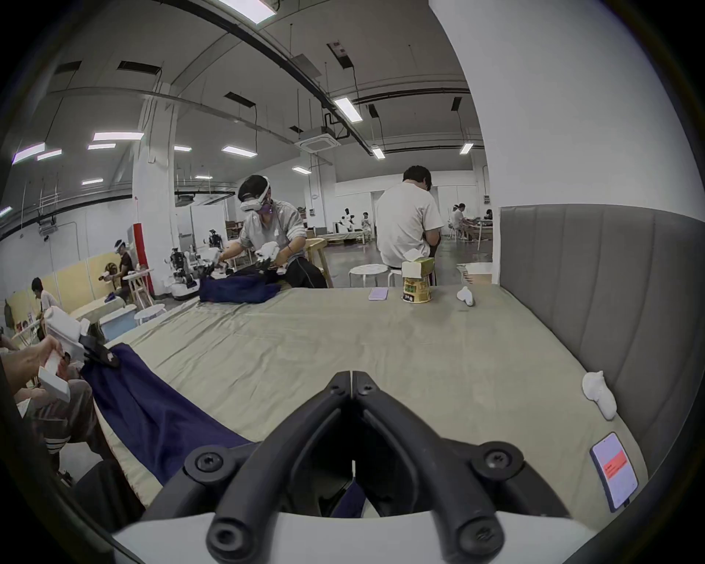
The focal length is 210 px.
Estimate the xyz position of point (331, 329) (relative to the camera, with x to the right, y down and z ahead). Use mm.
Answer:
(-71, 155, 676)

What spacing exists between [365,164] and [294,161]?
11.085 feet

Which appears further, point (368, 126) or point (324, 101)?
point (368, 126)

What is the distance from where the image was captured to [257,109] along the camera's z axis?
15.958 ft

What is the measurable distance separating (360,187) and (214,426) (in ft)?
29.908

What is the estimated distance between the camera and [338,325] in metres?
0.695

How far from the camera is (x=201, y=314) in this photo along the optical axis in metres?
0.903

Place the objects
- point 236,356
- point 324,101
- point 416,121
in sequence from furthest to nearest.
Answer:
point 416,121, point 324,101, point 236,356

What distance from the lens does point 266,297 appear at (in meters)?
1.048

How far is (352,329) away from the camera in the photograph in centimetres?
65.6

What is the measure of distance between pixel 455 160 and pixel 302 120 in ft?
20.820

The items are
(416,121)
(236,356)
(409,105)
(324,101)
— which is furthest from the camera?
(416,121)

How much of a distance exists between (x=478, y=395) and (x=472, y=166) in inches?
376.87

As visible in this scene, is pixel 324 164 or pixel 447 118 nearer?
pixel 447 118

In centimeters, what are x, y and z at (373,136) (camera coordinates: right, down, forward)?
(91.2, -631.5, 756.2)

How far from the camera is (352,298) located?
95.1 centimetres

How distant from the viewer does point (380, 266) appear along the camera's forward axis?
1.595 metres

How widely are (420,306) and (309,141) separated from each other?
5.853 m

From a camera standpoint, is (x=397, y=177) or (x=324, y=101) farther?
(x=397, y=177)

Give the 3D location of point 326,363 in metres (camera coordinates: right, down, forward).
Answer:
(-0.066, 0.204, 0.498)

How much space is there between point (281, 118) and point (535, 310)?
8.663 m

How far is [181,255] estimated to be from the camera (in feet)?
10.060

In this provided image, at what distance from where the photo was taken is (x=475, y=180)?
7024 millimetres
